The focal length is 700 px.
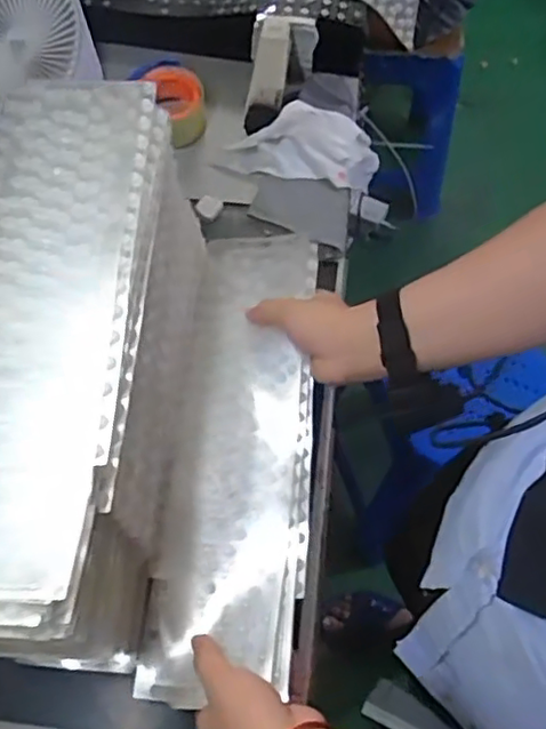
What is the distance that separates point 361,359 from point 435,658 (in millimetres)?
245

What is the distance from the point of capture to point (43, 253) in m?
0.501

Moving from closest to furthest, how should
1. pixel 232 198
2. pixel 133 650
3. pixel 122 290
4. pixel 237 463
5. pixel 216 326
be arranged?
pixel 122 290, pixel 133 650, pixel 237 463, pixel 216 326, pixel 232 198

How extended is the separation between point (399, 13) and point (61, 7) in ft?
1.441

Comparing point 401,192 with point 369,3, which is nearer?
point 369,3

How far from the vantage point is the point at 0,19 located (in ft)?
2.403

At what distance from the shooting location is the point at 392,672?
129.4 centimetres

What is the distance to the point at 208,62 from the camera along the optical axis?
3.113 ft

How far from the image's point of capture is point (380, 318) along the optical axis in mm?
573

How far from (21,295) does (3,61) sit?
1.324 ft

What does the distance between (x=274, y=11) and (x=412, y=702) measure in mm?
798

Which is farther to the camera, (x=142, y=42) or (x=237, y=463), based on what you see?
(x=142, y=42)

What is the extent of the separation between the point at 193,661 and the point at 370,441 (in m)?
0.738

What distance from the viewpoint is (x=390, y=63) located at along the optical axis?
1.763m

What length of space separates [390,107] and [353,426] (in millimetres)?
1351

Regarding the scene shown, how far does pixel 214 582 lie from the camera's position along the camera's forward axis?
578mm

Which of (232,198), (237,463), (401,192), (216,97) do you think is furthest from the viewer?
(401,192)

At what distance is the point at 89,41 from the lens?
854 mm

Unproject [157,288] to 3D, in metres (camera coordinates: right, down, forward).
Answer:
(-0.096, -0.062, 0.576)

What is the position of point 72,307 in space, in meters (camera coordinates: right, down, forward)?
(-0.140, -0.039, 0.485)

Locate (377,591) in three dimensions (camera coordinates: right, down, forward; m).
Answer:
(0.222, 0.485, 1.475)

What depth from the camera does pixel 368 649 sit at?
133.8cm

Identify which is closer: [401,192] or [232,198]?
[232,198]
